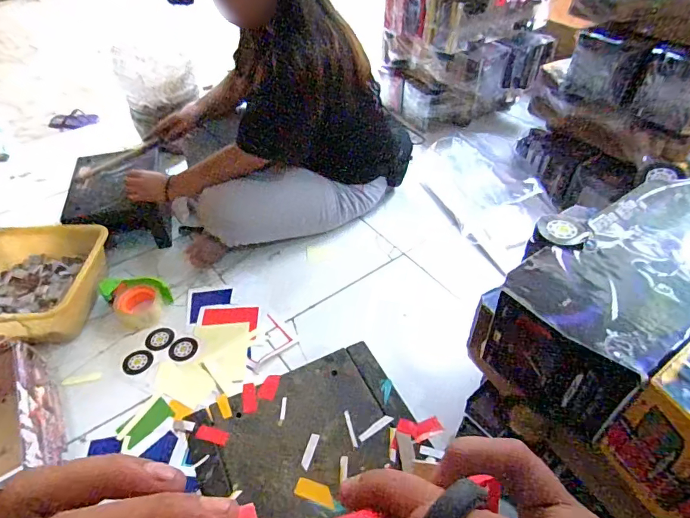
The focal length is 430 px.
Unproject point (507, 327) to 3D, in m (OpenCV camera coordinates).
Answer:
(0.178, 0.076, 0.473)

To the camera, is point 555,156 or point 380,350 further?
point 555,156

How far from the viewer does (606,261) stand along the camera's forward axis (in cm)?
47.0

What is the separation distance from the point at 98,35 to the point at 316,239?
2.06 m

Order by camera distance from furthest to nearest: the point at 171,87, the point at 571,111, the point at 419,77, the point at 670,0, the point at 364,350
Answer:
the point at 419,77, the point at 171,87, the point at 571,111, the point at 670,0, the point at 364,350

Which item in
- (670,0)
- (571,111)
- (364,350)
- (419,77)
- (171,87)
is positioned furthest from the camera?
(419,77)

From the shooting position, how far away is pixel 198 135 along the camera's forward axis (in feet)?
3.59

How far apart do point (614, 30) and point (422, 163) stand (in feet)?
1.74

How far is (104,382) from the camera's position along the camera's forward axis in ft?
2.69

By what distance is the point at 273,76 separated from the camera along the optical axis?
33.99 inches

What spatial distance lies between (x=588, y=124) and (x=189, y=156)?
38.48 inches

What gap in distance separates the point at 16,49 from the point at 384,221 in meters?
2.30

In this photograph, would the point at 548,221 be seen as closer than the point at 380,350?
Yes

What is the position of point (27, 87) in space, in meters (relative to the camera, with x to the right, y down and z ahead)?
(-1.432, -0.772, 1.938)

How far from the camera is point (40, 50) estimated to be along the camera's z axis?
221.4 cm

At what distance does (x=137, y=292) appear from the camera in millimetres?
927

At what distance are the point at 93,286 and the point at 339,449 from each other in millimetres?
659

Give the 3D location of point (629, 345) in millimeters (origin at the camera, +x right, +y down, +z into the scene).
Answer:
(259, 78, 392)

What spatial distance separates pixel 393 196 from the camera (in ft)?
3.86

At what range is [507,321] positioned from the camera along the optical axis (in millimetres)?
468

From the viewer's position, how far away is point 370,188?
3.549 feet

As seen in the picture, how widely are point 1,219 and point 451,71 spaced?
1.32 m

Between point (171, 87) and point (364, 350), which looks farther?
point (171, 87)
